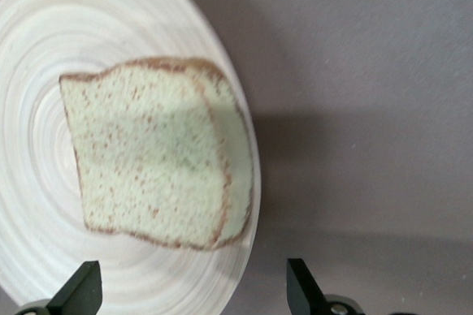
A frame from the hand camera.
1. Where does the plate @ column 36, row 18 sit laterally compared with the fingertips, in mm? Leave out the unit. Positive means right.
-121
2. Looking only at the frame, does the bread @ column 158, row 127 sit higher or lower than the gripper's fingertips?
higher
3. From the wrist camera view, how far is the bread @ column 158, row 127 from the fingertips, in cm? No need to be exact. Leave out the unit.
8
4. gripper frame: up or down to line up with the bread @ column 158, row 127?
up
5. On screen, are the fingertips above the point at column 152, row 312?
yes
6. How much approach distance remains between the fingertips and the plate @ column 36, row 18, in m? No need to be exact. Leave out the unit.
0.09
